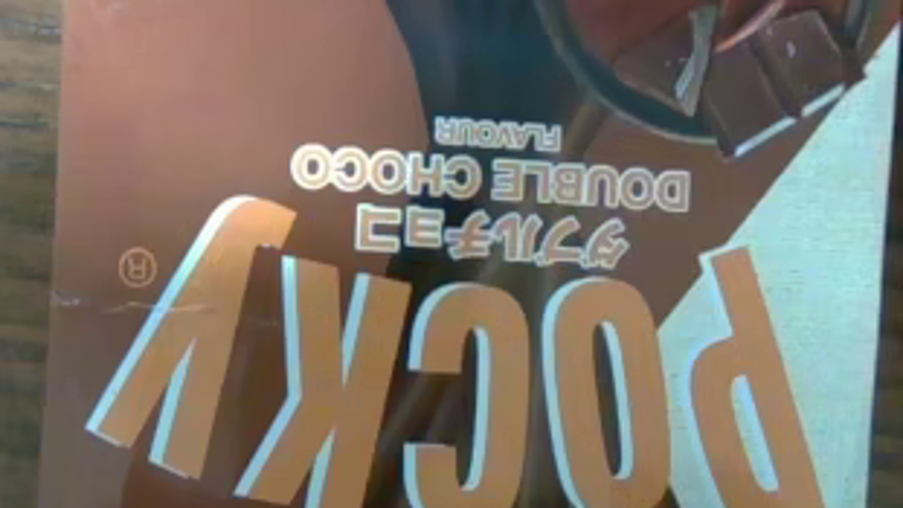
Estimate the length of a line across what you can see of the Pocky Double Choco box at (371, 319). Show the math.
Actual span ≈ 7.4 cm
Edges: (57, 305), (872, 343)
Span in pixels = √((872 − 57)² + (343 − 305)²) = 816 px
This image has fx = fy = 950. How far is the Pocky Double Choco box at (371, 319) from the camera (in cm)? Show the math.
Depth = focal length × actual span / span in pixels = 950 × 7.4 / 816 = 8.6 cm
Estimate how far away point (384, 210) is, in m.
0.083
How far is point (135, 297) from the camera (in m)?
0.082
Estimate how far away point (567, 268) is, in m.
0.084
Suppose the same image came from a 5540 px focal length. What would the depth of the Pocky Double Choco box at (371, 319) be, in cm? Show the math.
Depth = focal length × actual span / span in pixels = 5540 × 7.4 / 816 = 50.2 cm
